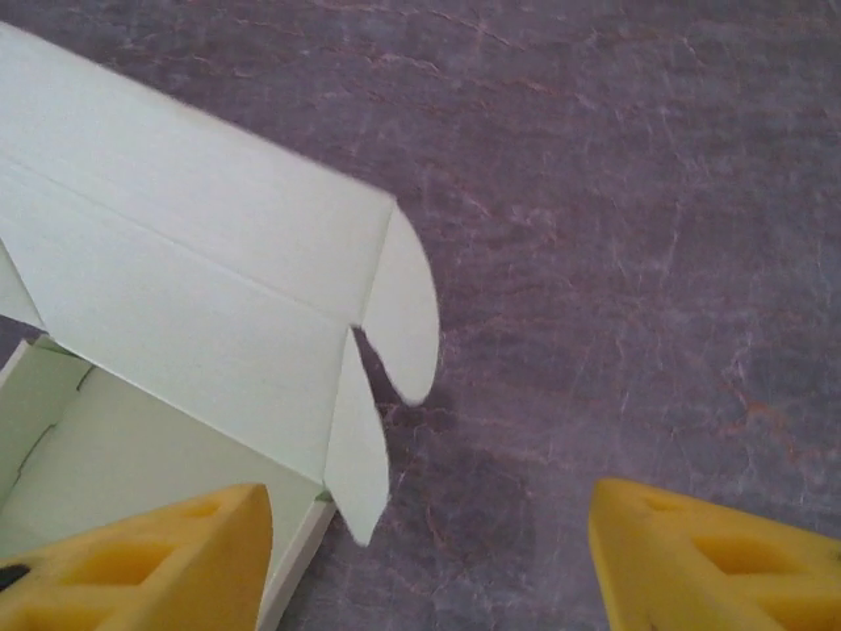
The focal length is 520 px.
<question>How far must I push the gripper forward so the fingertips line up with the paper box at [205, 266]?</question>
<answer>6.7 centimetres forward.</answer>
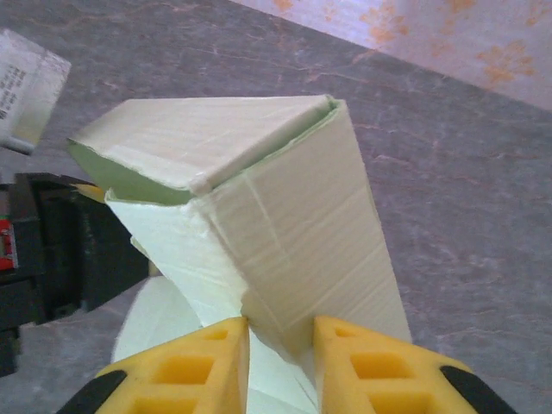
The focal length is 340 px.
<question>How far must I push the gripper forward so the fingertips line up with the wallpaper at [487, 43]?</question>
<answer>33.1 centimetres forward.</answer>
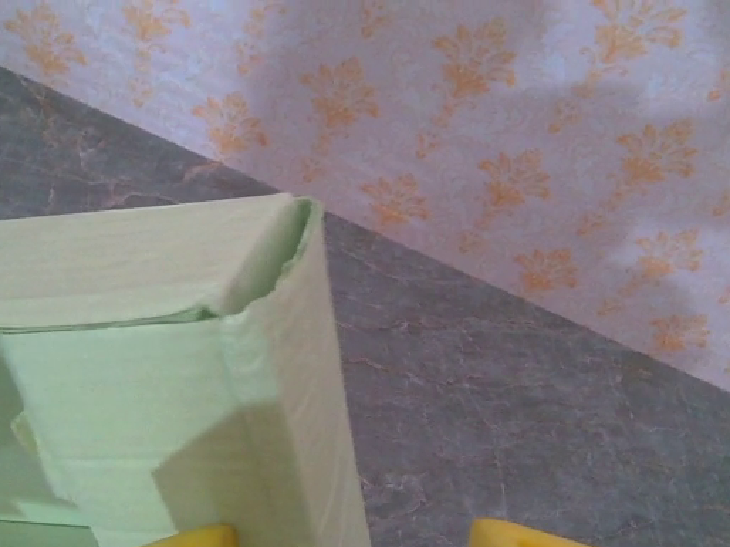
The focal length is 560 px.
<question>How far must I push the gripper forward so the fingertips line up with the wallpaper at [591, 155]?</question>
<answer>34.1 centimetres forward.</answer>
